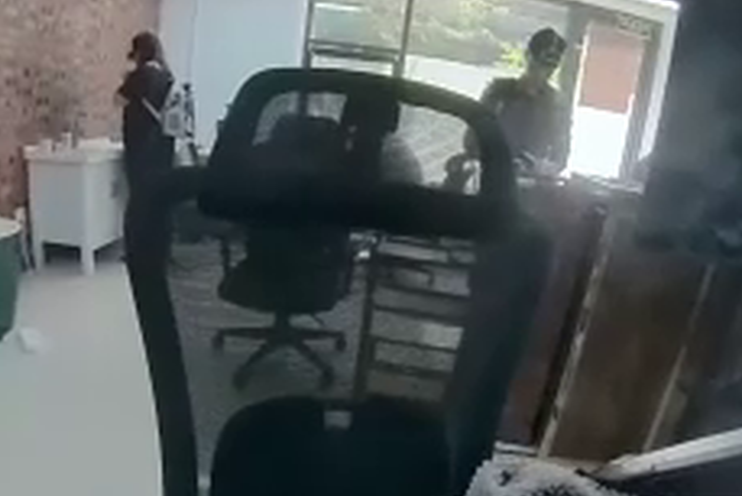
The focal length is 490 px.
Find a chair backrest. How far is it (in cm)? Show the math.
Position in the image: (364, 423)
Opposite edges: (140, 322), (539, 282)
Size in the image = √((539 − 140)² + (322 − 282)²) = 401 px
True size ≈ 47.4 cm
Distance from the camera = focal length × true size / size in the image = 490 × 47.4 / 401 = 57.9 cm
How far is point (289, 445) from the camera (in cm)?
57.9
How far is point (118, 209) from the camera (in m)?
3.028
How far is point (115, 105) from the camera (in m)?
3.504
